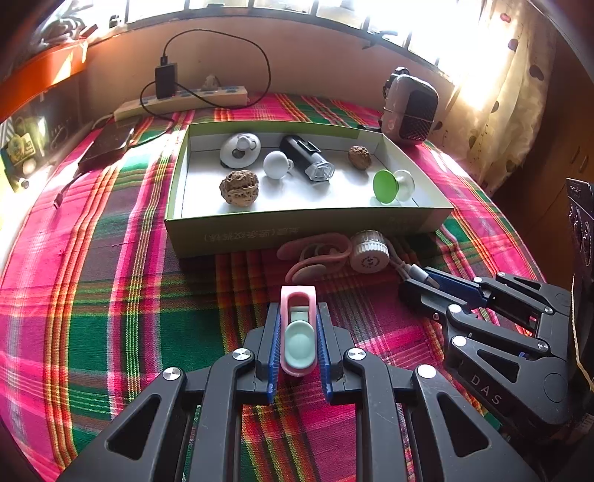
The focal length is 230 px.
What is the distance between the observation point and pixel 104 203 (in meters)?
0.15

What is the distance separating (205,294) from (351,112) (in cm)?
48.9

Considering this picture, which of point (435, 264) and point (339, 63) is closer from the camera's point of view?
point (435, 264)

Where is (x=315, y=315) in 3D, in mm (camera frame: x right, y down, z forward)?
(9, 31, 109)

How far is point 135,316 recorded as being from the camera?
4.25 inches

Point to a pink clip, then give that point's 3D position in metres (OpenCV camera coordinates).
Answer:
(298, 330), at (0.001, 0.037, 0.102)

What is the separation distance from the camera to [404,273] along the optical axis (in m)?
0.15

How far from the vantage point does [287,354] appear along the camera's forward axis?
0.320 ft

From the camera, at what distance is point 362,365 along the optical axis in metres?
0.07

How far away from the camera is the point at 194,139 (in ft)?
0.67

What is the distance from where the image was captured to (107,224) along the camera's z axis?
0.14 meters

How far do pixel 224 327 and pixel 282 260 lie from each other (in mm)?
58

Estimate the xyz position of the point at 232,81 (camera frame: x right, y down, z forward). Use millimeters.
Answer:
(-141, -375, 387)

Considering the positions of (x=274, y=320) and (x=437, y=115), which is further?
(x=437, y=115)

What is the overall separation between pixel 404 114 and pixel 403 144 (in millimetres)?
72

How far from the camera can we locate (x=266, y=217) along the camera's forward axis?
0.13m

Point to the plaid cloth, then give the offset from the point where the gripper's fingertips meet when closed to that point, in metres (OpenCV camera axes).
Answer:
(111,297), offset (-0.119, -0.006, -0.020)

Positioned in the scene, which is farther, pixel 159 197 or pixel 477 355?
pixel 159 197

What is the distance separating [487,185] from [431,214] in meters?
0.79
